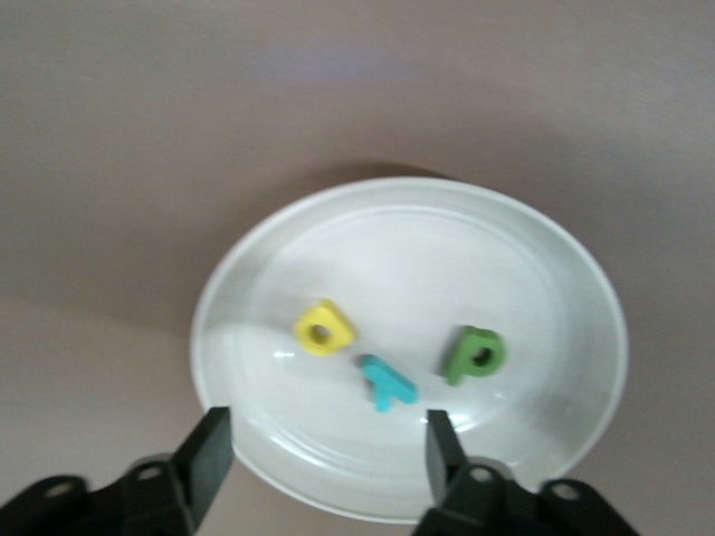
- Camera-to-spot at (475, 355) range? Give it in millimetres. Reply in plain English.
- In this image, the depth of the spot at (475, 355) is roughly 217 millimeters.
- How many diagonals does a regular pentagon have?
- Five diagonals
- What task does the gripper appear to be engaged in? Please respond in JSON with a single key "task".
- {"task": "picking up or placing small colourful letter-shaped pieces on a plate"}
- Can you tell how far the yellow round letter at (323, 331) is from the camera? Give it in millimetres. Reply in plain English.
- Along the camera's viewing axis, the yellow round letter at (323, 331) is 216 millimeters out.
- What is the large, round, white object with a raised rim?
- A plate
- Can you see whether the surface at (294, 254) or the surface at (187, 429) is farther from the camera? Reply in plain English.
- Between the surface at (294, 254) and the surface at (187, 429), the more distant from the lens is the surface at (187, 429).
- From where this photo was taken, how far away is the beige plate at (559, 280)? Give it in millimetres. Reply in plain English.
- In camera coordinates, the beige plate at (559, 280) has a depth of 186 millimeters.
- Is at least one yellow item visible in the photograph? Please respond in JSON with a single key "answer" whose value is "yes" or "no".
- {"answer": "yes"}
